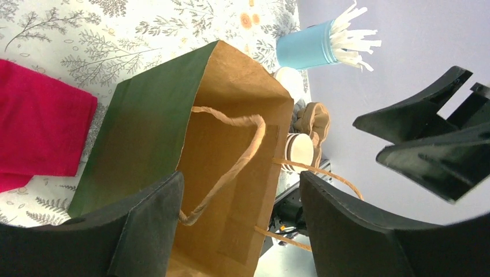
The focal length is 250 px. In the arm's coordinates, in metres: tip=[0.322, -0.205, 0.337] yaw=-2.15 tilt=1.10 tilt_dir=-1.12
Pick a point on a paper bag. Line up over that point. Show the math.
Paper bag: at (159, 138)
Where the gripper would land: (112, 155)
Offset right in the image ≈ -0.001 m
Offset up in the image ≈ 0.020 m
Image right, in the arm's axes = (cos(yaw), sin(yaw)) = (cos(-2.15), sin(-2.15)) = (-0.547, -0.837)
Image up, in the arm's axes = (-sin(yaw), cos(yaw)) = (0.837, -0.547)
Move = offset right × image right + offset up × image up = -0.001 × (-0.547, -0.837) + 0.020 × (0.837, -0.547) = (0.017, -0.010) m
Goal = tip + move = (0.322, -0.205) + (0.017, -0.010) = (0.339, -0.215) m
Distance to move = √(0.017² + (-0.010)²) = 0.01972 m
Already lined up (within 0.02 m)? 0.01972 < 0.02, so yes
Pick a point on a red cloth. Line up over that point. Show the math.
Red cloth: at (46, 108)
Where the gripper would land: (112, 155)
Offset right in the image ≈ -0.058 m
Offset up in the image ≈ 0.061 m
Image right, in the arm's axes = (cos(yaw), sin(yaw)) = (cos(-2.15), sin(-2.15)) = (-0.547, -0.837)
Image up, in the arm's axes = (-sin(yaw), cos(yaw)) = (0.837, -0.547)
Move = offset right × image right + offset up × image up = -0.058 × (-0.547, -0.837) + 0.061 × (0.837, -0.547) = (0.083, 0.015) m
Goal = tip + move = (0.322, -0.205) + (0.083, 0.015) = (0.405, -0.190) m
Distance to move = √(0.083² + 0.015²) = 0.084 m
Already lined up (within 0.02 m)? 0.084 ≥ 0.02, so no
